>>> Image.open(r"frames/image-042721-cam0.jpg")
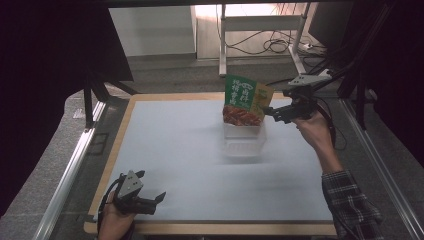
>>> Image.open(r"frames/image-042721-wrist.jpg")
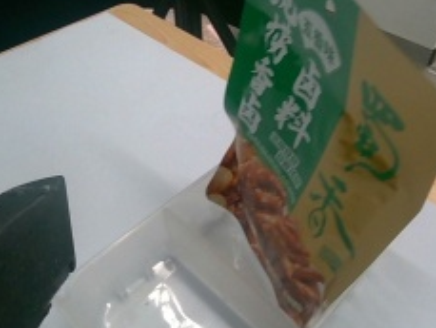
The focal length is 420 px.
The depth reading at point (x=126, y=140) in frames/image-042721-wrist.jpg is 44.2 cm.
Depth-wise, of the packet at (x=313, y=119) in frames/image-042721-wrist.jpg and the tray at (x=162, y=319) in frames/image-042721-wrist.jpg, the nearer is the packet.
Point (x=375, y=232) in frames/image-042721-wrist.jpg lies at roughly 18.1 cm from the camera.
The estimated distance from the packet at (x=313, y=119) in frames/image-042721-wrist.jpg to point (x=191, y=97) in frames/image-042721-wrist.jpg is 28.9 cm.
